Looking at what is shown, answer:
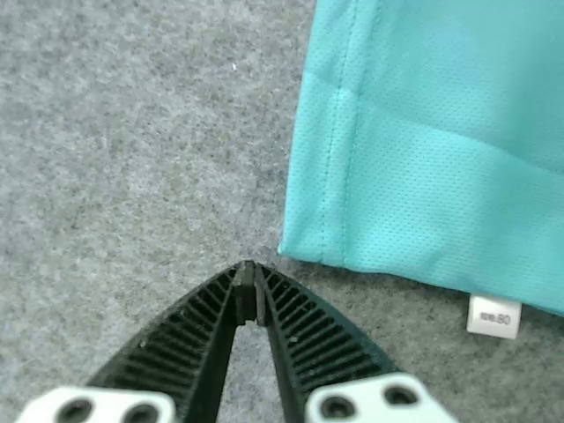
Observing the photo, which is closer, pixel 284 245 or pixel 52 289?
pixel 284 245

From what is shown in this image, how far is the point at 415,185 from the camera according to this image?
0.118m

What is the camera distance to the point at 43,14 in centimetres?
13.6

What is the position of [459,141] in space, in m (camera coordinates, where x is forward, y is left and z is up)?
(0.118, -0.055, 0.020)

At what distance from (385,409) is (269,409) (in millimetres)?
78

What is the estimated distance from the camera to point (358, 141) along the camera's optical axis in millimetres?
118

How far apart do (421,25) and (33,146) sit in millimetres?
132

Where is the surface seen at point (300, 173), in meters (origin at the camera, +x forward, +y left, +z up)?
(0.119, -0.008, 0.010)

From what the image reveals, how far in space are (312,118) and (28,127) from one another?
98 mm

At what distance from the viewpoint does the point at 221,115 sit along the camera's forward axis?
13.3 centimetres

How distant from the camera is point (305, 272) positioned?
13.3cm

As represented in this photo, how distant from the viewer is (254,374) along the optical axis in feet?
0.448

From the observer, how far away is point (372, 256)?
11.9 cm

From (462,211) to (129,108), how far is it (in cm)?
11.0

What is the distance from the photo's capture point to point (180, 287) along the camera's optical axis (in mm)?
137

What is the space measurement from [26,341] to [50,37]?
0.107 m

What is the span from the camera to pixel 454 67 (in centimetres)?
11.8

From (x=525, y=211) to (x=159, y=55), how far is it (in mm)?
124

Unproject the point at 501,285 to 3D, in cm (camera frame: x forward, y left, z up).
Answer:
(11.8, -6.7, -2.3)

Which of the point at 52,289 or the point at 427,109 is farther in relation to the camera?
the point at 52,289

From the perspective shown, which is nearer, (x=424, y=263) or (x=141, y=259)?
(x=424, y=263)
